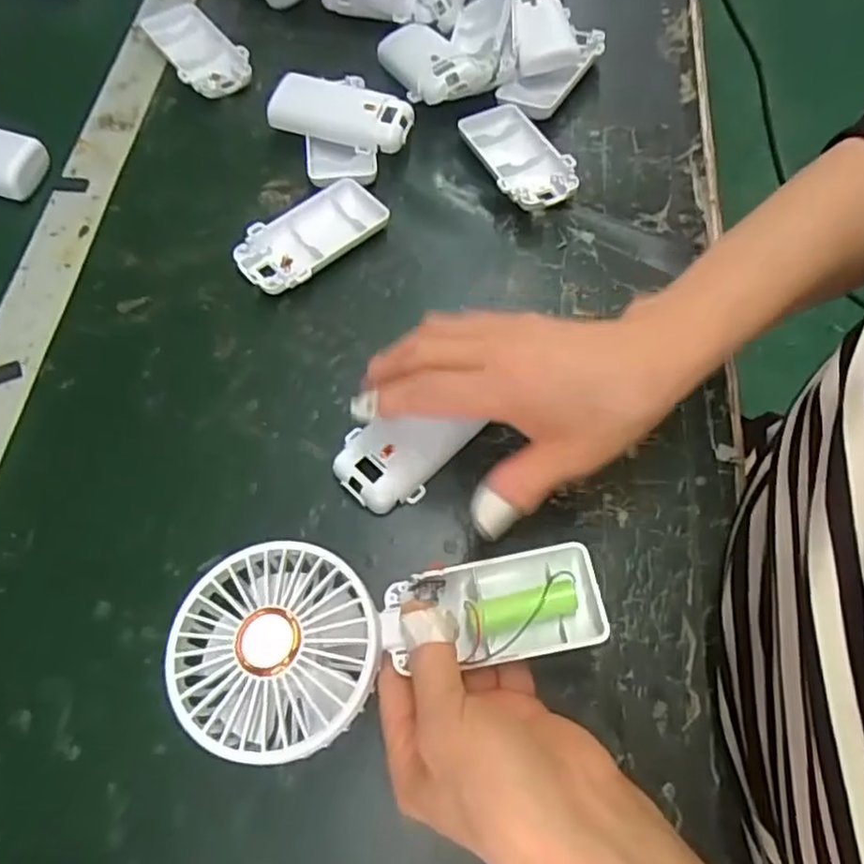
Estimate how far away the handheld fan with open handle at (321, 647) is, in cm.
28.8
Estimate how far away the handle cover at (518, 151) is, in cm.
43.3
